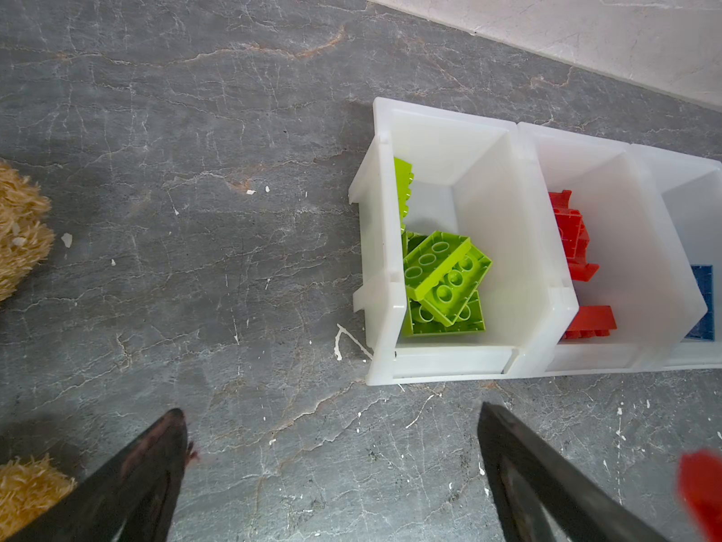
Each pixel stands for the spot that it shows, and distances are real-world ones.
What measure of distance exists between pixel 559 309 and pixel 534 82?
0.34 meters

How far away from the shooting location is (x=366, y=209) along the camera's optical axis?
239mm

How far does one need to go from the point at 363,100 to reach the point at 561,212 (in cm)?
21.3

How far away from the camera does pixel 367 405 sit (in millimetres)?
229

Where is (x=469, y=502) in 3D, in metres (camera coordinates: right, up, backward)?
(0.077, -0.157, -0.233)

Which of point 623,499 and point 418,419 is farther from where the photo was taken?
point 623,499

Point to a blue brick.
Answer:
(707, 326)

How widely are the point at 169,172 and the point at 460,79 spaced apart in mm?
335

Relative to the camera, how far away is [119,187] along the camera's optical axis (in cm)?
21.5

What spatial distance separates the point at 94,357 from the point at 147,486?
6.22 inches

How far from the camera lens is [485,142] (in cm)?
25.1

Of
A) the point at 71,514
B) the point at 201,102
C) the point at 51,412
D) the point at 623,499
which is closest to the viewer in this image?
the point at 71,514

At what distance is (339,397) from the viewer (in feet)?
0.73

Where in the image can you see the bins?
(377, 234)

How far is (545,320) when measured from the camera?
21.2 centimetres

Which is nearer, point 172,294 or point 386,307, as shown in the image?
point 386,307

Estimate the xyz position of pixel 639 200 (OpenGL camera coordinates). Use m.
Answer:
(0.228, 0.054, -0.268)

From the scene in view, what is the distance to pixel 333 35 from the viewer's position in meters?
0.32

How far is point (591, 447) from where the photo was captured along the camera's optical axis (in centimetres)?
28.1
